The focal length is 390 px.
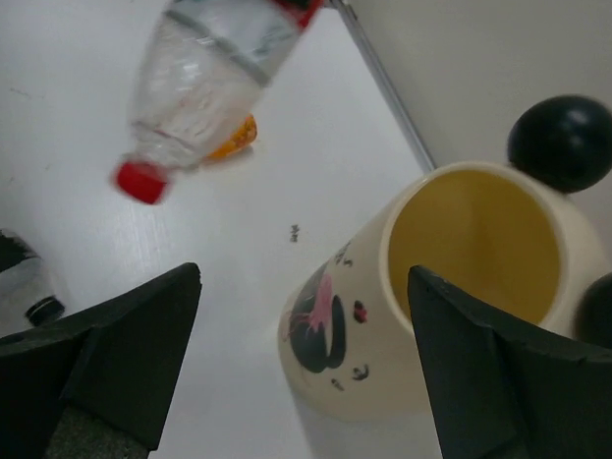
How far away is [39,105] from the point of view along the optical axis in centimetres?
53.3

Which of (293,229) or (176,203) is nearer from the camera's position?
(176,203)

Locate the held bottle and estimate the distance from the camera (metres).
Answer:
[206, 80], 0.196 metres

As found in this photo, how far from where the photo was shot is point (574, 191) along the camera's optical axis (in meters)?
0.275

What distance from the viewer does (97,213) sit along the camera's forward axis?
1.625ft

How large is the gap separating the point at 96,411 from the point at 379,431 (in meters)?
0.489

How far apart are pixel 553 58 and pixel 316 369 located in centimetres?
55.2

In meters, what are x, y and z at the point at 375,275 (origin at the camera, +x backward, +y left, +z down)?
(-0.304, -0.055, 0.036)

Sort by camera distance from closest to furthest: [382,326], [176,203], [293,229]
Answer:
[382,326] → [176,203] → [293,229]

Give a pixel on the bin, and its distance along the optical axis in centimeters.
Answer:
[387,325], 29.0 centimeters

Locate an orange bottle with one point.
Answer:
(235, 139)

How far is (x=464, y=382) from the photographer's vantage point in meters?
0.093

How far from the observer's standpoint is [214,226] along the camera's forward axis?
0.545m

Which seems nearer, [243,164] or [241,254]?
[241,254]

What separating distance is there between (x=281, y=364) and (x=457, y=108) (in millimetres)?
557

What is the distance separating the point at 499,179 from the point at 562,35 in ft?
1.339

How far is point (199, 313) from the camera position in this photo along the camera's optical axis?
485 mm

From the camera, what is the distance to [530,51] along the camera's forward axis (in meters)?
0.577

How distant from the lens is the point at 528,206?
0.276 metres

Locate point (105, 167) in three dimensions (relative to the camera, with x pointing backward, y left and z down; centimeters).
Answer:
(-52.7, 27.2, -8.4)
